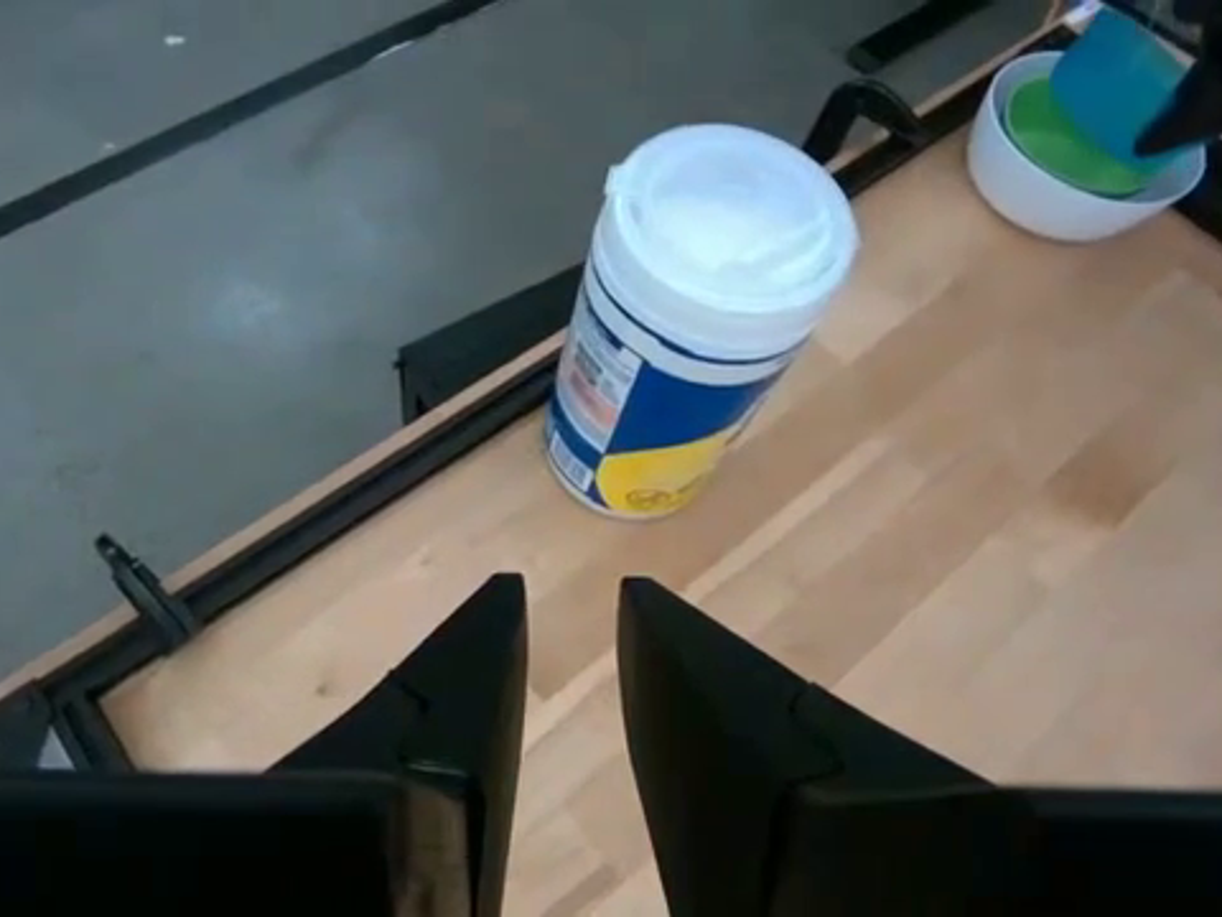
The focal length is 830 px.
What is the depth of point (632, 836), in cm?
42.6
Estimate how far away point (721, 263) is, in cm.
32.9
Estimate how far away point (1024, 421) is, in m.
0.56
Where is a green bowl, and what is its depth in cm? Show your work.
Location: (1070, 156)
Edge pixels: (1012, 95), (1128, 194)
Apparent size = √((1128 − 1012)² + (194 − 95)²) = 153 px
Physical size ≈ 11.2 cm
Depth = focal length × physical size ÷ apparent size = 830 × 11.2 ÷ 153 = 60.8 cm
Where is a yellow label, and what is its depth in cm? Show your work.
Location: (650, 480)
Edge pixels: (598, 492), (710, 469)
Apparent size = √((710 − 598)² + (492 − 469)²) = 114 px
Physical size ≈ 6.4 cm
Depth = focal length × physical size ÷ apparent size = 830 × 6.4 ÷ 114 = 46.6 cm
